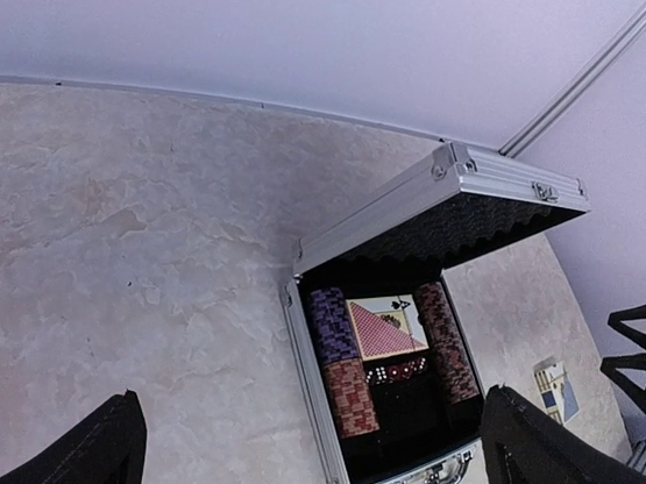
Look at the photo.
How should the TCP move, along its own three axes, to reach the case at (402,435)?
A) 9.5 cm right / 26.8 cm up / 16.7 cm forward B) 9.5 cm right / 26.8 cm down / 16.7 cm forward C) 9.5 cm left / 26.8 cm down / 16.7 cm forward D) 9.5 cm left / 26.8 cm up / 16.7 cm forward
B
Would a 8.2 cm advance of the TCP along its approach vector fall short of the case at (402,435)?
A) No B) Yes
B
